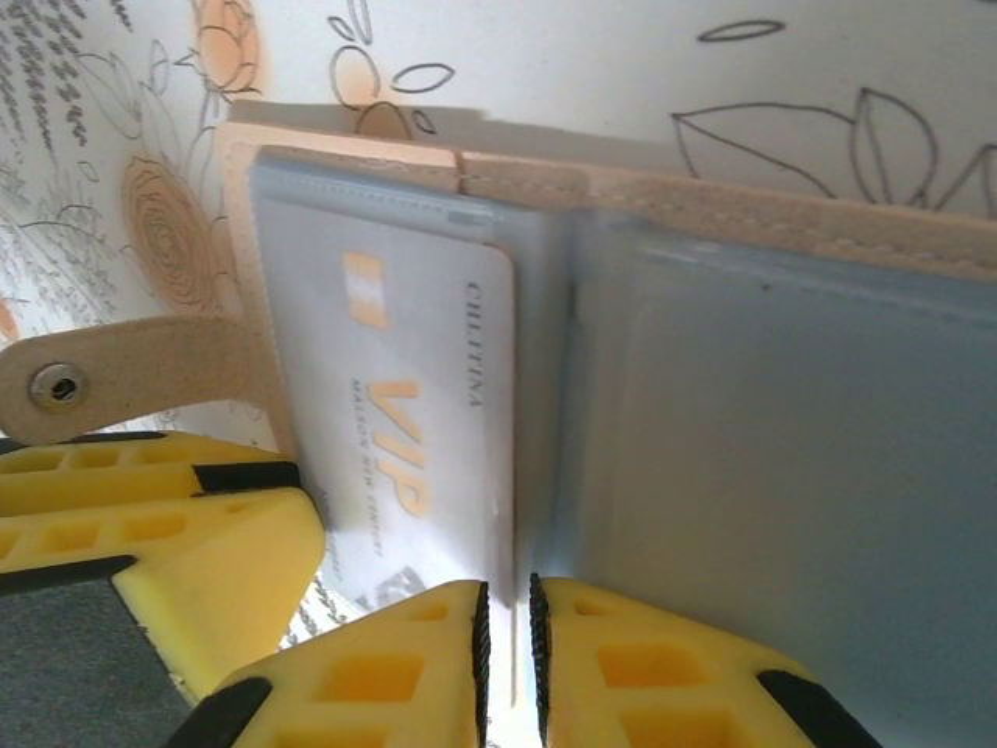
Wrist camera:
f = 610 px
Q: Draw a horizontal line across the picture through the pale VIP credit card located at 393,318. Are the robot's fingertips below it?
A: Yes.
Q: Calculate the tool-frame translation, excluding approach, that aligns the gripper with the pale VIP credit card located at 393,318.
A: In the gripper frame, pointing the fingers straight at the pale VIP credit card located at 393,318 calls for a shift of 0.7 in to the left and 1.6 in up.
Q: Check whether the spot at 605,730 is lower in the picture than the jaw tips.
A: Yes.
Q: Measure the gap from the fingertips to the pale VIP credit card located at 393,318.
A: roughly 1.9 in
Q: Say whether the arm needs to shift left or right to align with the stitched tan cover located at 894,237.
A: For the stitched tan cover located at 894,237, it's right.
